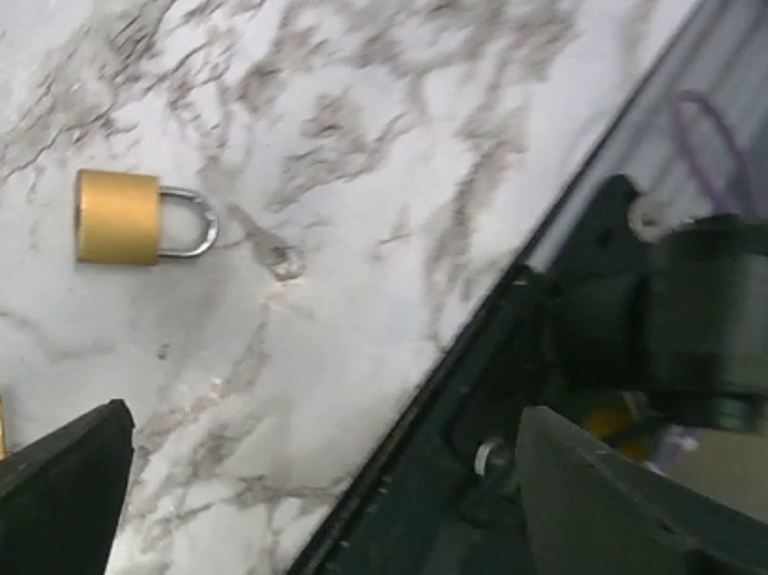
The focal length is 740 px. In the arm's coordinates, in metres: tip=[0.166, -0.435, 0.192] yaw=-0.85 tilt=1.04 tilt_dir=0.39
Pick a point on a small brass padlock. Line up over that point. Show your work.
Small brass padlock: pixel (118, 206)
Spot straight below the gripper: (136, 408)
Offset right in the picture ≈ -0.013 m
Offset up in the picture ≈ 0.079 m
Picture right, in the arm's axes = (cos(yaw), sin(yaw)) = (cos(-0.85), sin(-0.85)) = (0.660, -0.751)
Picture up, in the arm's axes = (-sin(yaw), cos(yaw)) = (0.751, 0.660)
Move = offset right · picture right + offset up · picture up = -0.013 · (0.660, -0.751) + 0.079 · (0.751, 0.660) = (0.051, 0.062) m
New position = tip + move = (0.166, -0.435) + (0.051, 0.062) = (0.217, -0.373) m
Length of the move = √(0.051² + 0.062²) = 0.080 m
Lined up before the move (within 0.02 m)? 0.080 ≥ 0.02, so no
